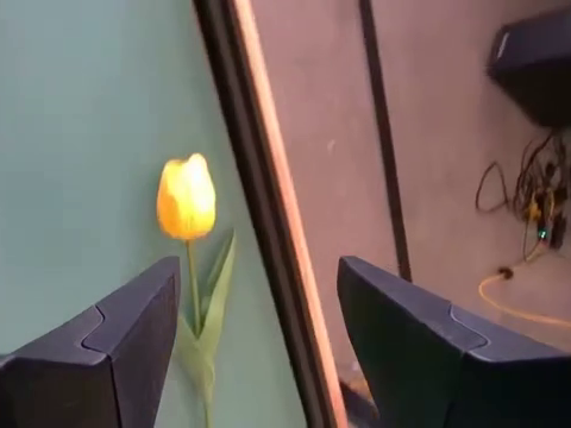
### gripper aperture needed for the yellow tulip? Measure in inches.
about 1.4 inches

